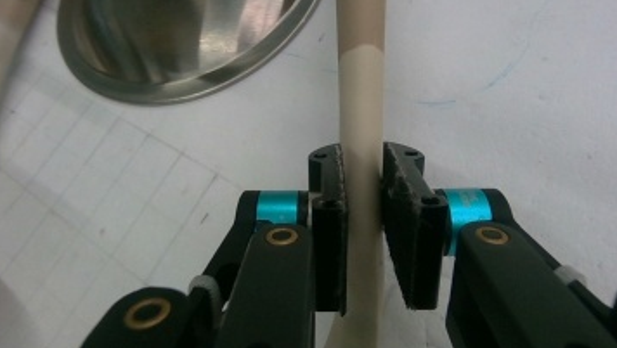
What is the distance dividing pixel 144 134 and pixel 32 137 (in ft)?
0.196

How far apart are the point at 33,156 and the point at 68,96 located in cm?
3.2

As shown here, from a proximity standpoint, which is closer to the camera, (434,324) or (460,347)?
(460,347)

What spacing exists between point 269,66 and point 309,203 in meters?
0.095

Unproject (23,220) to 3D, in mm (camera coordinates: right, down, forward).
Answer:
(-121, 20, 164)

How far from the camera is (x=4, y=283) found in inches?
6.16

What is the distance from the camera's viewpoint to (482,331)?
0.198 ft

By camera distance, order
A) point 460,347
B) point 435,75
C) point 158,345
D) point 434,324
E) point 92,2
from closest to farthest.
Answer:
1. point 158,345
2. point 460,347
3. point 434,324
4. point 435,75
5. point 92,2

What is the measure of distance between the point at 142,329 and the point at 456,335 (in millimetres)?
54

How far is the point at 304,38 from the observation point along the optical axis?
0.161 m

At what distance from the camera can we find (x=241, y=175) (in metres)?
0.147

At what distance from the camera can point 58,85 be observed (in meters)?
0.186

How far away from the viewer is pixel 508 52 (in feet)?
0.450

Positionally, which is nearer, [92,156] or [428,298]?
[428,298]

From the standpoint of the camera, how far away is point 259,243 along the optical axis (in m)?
0.067

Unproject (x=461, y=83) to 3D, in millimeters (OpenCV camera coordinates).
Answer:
(58, -34, 138)

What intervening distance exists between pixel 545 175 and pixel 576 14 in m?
0.067

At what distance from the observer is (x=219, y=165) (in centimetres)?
15.1

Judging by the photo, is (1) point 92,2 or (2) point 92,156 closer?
(2) point 92,156

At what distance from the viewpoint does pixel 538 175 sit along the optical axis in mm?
121

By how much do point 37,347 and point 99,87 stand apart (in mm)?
109

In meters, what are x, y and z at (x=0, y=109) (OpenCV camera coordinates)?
(-0.151, -0.032, 0.189)

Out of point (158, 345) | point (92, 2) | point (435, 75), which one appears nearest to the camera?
point (158, 345)
